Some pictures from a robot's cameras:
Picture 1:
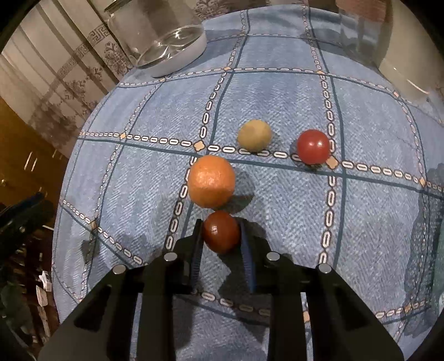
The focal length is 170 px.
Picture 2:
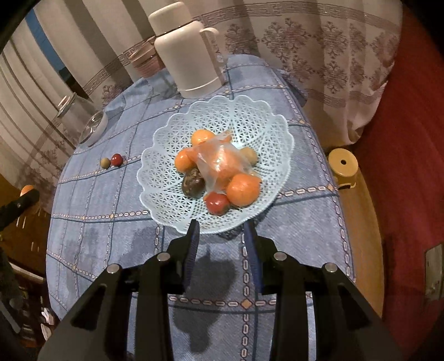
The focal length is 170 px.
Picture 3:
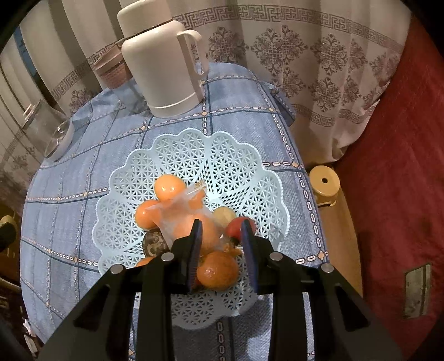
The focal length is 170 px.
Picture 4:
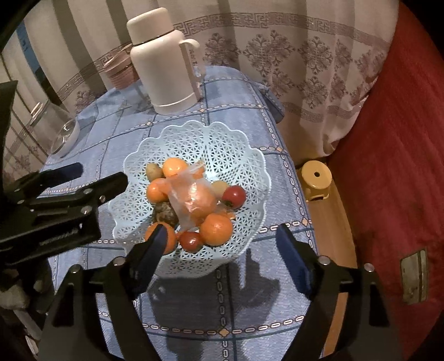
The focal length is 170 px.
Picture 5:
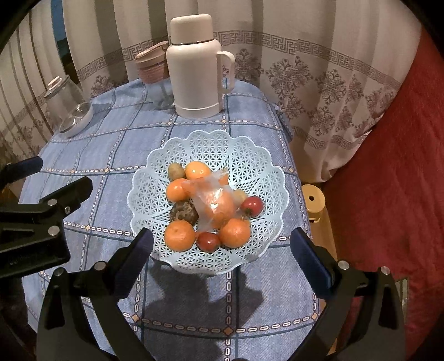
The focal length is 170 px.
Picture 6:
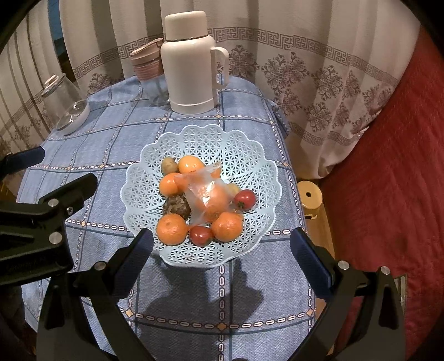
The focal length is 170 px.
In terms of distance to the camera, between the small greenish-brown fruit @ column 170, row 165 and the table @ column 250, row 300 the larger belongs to the small greenish-brown fruit.
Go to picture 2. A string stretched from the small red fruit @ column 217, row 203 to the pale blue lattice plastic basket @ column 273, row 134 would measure 12.1 centimeters.
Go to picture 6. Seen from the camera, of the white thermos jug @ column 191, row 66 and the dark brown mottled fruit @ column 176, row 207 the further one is the white thermos jug.
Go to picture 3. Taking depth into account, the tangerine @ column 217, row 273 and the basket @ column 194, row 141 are 15.4 centimeters apart.
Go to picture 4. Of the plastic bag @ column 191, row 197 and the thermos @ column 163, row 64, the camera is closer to the plastic bag.
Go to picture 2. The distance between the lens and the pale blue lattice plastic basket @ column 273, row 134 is 22.0 centimeters.
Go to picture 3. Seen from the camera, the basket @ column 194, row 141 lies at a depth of 21.1 centimeters.
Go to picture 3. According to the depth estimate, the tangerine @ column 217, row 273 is 13.1 centimeters from the camera.
